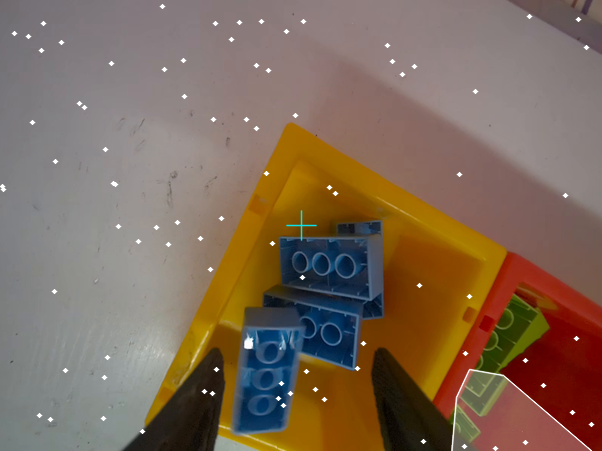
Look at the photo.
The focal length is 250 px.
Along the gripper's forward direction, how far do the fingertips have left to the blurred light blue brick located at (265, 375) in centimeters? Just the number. 1.4
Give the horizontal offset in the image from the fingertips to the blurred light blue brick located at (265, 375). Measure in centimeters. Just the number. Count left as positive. 1.4
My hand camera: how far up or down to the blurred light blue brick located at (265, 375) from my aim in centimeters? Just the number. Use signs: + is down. 2.5
